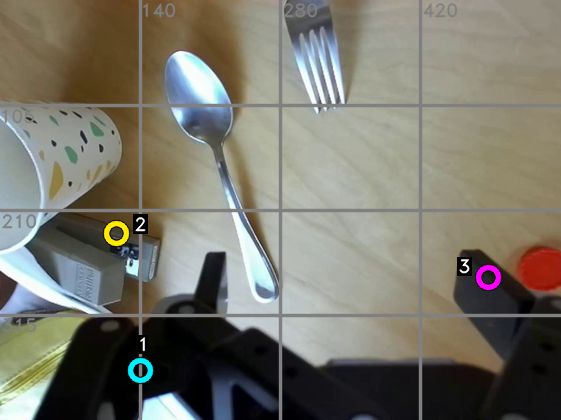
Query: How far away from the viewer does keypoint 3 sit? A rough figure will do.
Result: Roughly 5 in from the viewpoint.
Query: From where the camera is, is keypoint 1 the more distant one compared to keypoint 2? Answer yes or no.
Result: no
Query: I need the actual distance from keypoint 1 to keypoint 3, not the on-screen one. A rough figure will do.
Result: Somewhere around 4 in.
